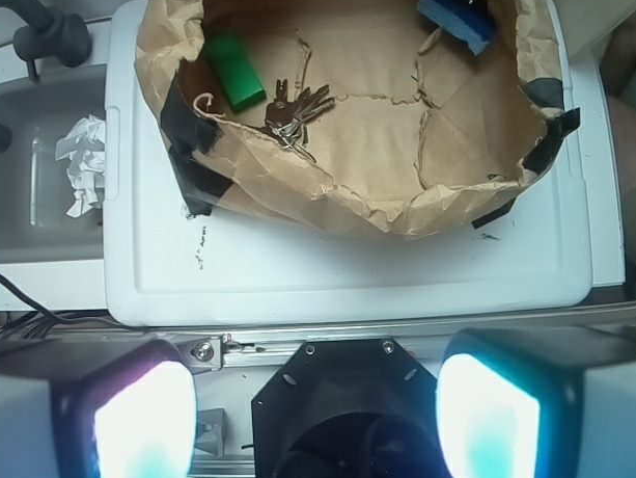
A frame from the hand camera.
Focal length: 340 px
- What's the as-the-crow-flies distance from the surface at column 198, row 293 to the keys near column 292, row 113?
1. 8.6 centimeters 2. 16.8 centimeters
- 2. 16.8 centimeters
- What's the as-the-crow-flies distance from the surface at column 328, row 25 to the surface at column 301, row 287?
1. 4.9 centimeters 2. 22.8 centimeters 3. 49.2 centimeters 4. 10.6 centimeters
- 2. 22.8 centimeters
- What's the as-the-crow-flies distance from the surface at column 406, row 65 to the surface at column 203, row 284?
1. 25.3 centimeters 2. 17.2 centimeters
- 1. 25.3 centimeters
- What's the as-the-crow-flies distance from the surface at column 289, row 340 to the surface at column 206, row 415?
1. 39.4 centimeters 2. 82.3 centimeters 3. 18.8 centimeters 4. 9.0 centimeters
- 4. 9.0 centimeters
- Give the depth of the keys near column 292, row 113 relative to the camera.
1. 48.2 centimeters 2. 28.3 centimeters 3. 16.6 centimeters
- 2. 28.3 centimeters
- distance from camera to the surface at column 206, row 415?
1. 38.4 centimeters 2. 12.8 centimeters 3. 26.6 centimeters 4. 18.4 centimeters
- 3. 26.6 centimeters
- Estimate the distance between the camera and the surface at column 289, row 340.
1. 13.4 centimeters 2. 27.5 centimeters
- 2. 27.5 centimeters
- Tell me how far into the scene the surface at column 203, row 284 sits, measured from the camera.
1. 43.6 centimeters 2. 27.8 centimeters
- 2. 27.8 centimeters
